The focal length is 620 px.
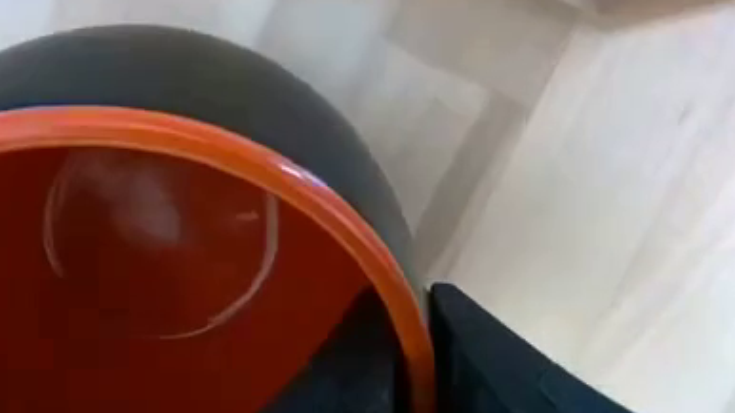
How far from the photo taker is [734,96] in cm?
17.3

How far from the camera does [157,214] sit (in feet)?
0.490

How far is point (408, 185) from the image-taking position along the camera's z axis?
18.2 cm

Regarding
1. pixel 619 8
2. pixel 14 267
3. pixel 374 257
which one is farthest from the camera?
pixel 619 8

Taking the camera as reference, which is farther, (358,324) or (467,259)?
(467,259)

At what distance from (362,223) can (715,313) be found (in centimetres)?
15.2

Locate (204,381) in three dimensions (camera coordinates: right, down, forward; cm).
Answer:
(-3.9, 4.2, 14.6)

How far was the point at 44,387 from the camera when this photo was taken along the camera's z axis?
0.434 feet

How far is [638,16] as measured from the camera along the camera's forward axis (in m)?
0.161

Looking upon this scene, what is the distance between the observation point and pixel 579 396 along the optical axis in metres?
0.067

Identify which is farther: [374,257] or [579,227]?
[579,227]

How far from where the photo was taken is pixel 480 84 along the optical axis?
0.578 feet

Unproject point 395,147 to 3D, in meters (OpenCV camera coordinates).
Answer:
(0.008, -0.017, 0.180)

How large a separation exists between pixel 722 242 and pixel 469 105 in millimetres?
83

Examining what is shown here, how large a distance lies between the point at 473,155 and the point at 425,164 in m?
0.014

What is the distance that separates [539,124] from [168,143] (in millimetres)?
131

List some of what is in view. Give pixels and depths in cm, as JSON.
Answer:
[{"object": "orange-red mug", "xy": [115, 290], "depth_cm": 15.2}]

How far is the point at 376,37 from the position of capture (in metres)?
0.175
